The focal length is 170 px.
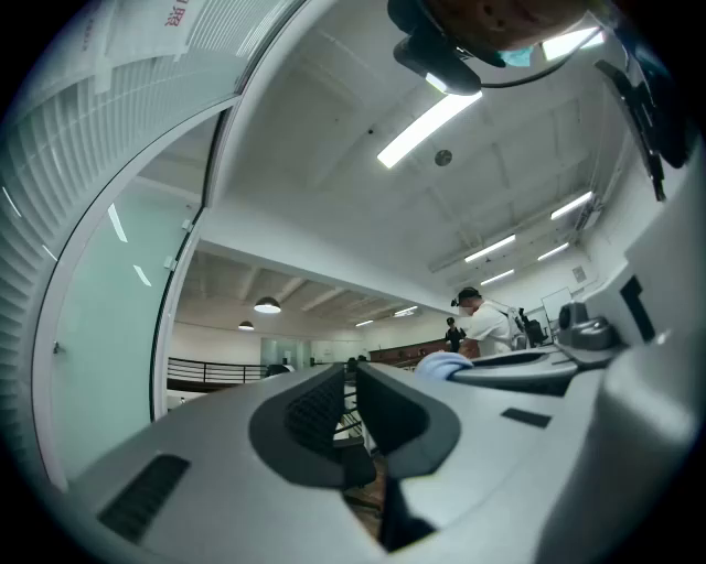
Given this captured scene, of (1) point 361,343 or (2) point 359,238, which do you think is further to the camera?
(1) point 361,343

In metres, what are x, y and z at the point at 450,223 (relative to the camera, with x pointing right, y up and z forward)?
(2.365, 1.451, 3.514)

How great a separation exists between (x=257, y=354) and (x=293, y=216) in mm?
5990

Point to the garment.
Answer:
[447,361]

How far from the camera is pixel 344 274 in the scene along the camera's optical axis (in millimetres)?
2243

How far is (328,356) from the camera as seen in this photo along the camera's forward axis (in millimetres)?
7218

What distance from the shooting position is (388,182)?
256.9 centimetres

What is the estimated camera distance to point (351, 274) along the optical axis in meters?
2.343

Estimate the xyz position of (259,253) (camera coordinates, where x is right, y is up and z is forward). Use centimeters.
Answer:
(-91.6, 29.4, 151.8)

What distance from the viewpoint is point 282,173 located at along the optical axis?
7.047 feet

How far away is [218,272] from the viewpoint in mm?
4106

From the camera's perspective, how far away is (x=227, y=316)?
17.706 feet

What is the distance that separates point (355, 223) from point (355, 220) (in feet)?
0.227

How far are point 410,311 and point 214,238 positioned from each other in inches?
273.49

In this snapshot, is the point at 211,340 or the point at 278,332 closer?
the point at 211,340

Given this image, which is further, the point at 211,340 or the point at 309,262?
the point at 211,340

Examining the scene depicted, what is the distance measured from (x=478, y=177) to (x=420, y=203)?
1262 millimetres

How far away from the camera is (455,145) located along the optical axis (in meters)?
1.911
